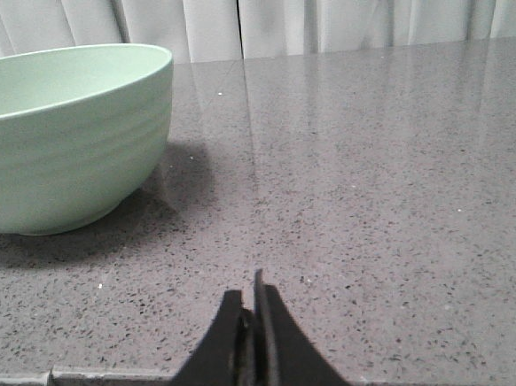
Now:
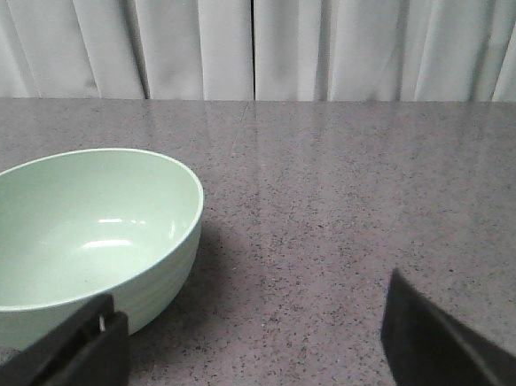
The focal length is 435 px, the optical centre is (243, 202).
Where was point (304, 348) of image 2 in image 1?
[298, 220]
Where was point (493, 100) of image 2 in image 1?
[491, 36]
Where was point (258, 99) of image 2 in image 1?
[246, 57]
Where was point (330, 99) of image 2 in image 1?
[321, 50]
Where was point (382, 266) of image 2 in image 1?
[384, 154]
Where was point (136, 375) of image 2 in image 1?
[103, 256]
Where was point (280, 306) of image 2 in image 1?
[270, 192]
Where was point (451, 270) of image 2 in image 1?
[463, 150]
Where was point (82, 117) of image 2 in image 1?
hidden
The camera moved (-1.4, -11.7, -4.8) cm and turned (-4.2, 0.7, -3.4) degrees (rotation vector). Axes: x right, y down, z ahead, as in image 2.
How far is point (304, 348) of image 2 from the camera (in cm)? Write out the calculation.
Same point in image 1: (298, 220)
Lens distortion: small
Without the rotation = (298, 220) rotated by (4.2, -0.7, 3.4) degrees = (292, 191)
Disparity in y = 191 - 348 = -157 px
Pixels from centre = 191 - 202 = -11 px
Depth = (focal length * move down - pixels from centre * move ahead) / disparity = (435 * (-11.7) - (-11) * (-4.8)) / (-157) = (-5089.5 - 52.8) / (-157) = -5142.3 / (-157) = 32.8 cm
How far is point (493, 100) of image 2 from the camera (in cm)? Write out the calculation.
Same point in image 1: (491, 36)
Lens distortion: small
Without the rotation = (491, 36) rotated by (4.2, -0.7, 3.4) degrees = (502, 15)
Disparity in y = 15 - 100 = -85 px
Pixels from centre = 15 - 202 = -187 px
Depth = (focal length * move down - pixels from centre * move ahead) / disparity = (435 * (-11.7) - (-187) * (-4.8)) / (-85) = (-5089.5 - 897.6) / (-85) = -5987.1 / (-85) = 70.4 cm
